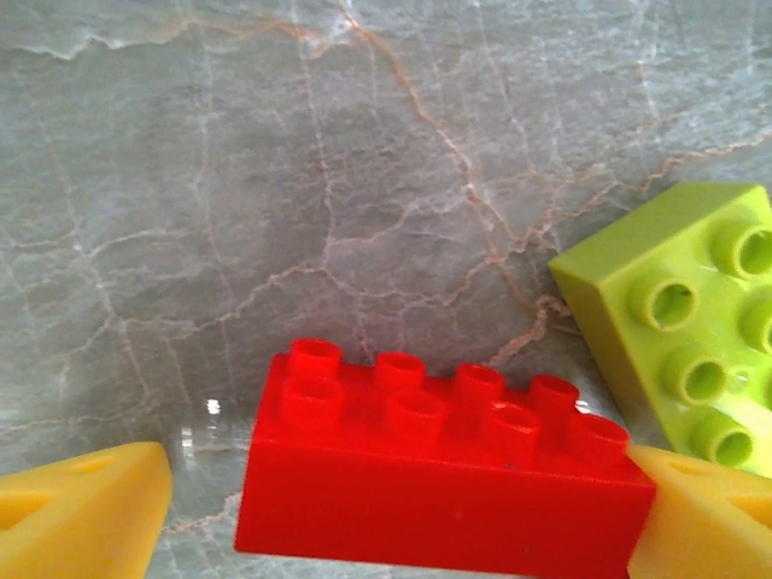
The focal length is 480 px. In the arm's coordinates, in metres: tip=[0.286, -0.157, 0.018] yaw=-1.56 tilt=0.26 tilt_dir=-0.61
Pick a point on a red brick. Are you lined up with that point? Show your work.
Red brick: pixel (440, 477)
Spot straight below the gripper: (386, 466)
Offset right in the picture ≈ 0.005 m
Offset up in the picture ≈ 0.013 m (measured parallel to the ground, though from here the point appears below the landing spot)
Picture right, in the arm's axes = (cos(yaw), sin(yaw)) = (cos(-1.56), sin(-1.56)) = (0.011, -1.000)
Picture up, in the arm's axes = (-sin(yaw), cos(yaw)) = (1.000, 0.011)
Move = offset right * picture right + offset up * picture up = 0.005 * (0.011, -1.000) + 0.013 * (1.000, 0.011) = (0.013, -0.005) m
Goal = tip + move = (0.286, -0.157) + (0.013, -0.005) = (0.299, -0.162) m
Distance to move = sqrt(0.013^2 + (-0.005)^2) = 0.014 m
Lined up (within 0.02 m)? 0.014 < 0.02, so yes
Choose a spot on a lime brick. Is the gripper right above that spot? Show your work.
Lime brick: pixel (694, 320)
Spot straight below the gripper: (386, 466)
Offset right in the picture ≈ 0.053 m
Offset up in the picture ≈ 0.030 m
Picture right, in the arm's axes = (cos(yaw), sin(yaw)) = (cos(-1.56), sin(-1.56)) = (0.011, -1.000)
Picture up, in the arm's axes = (-sin(yaw), cos(yaw)) = (1.000, 0.011)
Move = offset right * picture right + offset up * picture up = 0.053 * (0.011, -1.000) + 0.030 * (1.000, 0.011) = (0.031, -0.053) m
Goal = tip + move = (0.286, -0.157) + (0.031, -0.053) = (0.317, -0.210) m
Distance to move = sqrt(0.031^2 + (-0.053)^2) = 0.061 m
Lined up (within 0.02 m)? 0.061 >= 0.02, so no
